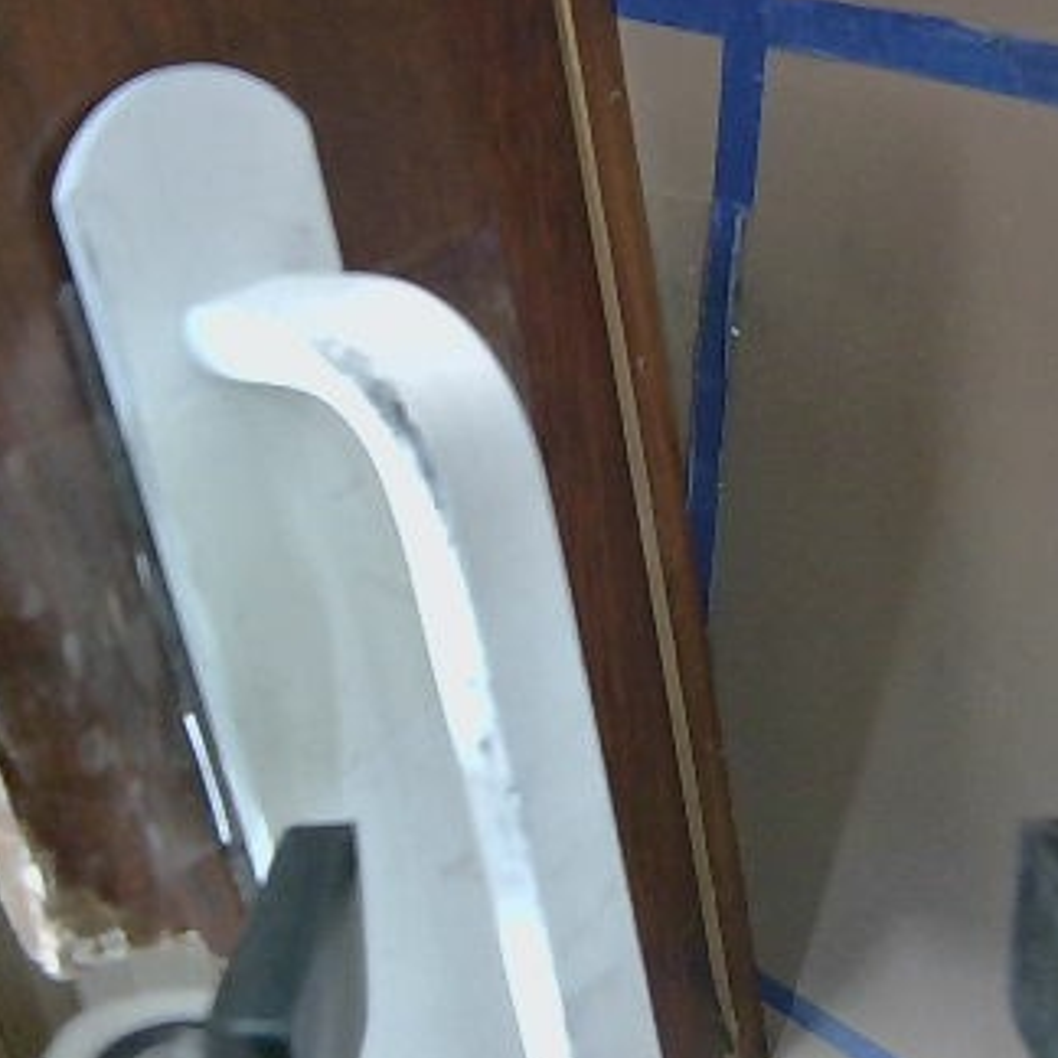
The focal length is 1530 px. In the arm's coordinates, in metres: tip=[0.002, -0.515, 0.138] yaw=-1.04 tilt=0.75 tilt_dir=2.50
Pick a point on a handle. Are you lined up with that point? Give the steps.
Handle: pixel (439, 674)
Spot straight below the gripper: (687, 874)
Error right in the picture ≈ -0.014 m
Error up in the picture ≈ 0.029 m
Picture right, in the arm's axes = (cos(yaw), sin(yaw)) = (cos(-1.04), sin(-1.04)) = (0.506, -0.862)
Picture up, in the arm's axes = (-sin(yaw), cos(yaw)) = (0.862, 0.506)
Move = error right × picture right + error up × picture up = -0.014 × (0.506, -0.862) + 0.029 × (0.862, 0.506) = (0.018, 0.027) m
Goal = tip + move = (0.002, -0.515) + (0.018, 0.027) = (0.020, -0.488) m
Distance to move = √(0.018² + 0.027²) = 0.032 m
Lined up (within 0.02 m)? 0.032 ≥ 0.02, so no
